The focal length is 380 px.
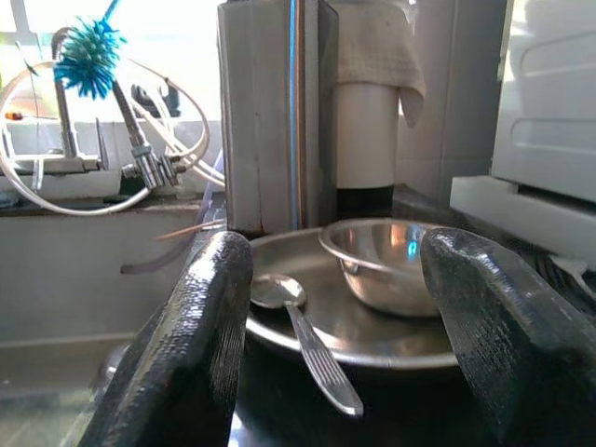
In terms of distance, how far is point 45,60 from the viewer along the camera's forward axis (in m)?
0.583

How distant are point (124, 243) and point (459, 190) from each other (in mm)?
539

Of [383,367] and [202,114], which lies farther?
[202,114]

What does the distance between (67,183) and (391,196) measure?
51.2cm

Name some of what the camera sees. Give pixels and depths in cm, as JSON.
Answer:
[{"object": "spoon", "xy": [304, 334], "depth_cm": 17.5}]

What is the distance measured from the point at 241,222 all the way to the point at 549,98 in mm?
376

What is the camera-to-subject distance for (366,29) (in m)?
0.468

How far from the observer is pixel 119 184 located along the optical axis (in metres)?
0.627

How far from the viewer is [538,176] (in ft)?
1.436

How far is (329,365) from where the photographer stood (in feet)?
0.481

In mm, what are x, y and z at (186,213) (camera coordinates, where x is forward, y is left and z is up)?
(585, 174, 3)

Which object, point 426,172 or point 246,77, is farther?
point 426,172

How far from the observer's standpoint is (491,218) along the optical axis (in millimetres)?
512

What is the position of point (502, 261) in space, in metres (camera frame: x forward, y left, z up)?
(0.072, -0.040, -0.009)

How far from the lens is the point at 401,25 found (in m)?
0.473

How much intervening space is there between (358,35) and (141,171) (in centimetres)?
32.0

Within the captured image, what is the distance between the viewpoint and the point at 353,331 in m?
0.223
